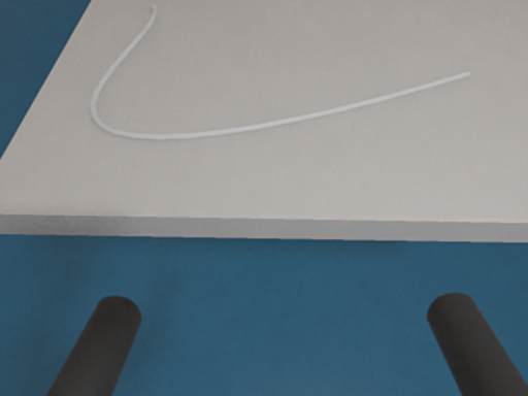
> So if I just push forward from here, do I pass within 41 mm of the surface at column 285, row 231? Write 1 for yes and 0 for no.
0
> Suppose you drive the end effector forward by 70 mm. Would you still come up short of the surface at column 328, row 171? Write 1 for yes and 0 for no.
1
> How much space is there between your fingertips and the surface at column 484, row 156, in mm? Digits only.
223
> lateral offset of the surface at column 328, row 171 from the gripper fingers, in mm? Digits only. Use signs: + is right.
+35
> Question for the scene: gripper goes 200 mm ahead in its facing direction — is the surface at column 285, row 231 still beyond it? Write 1 for yes and 0 for no.
0
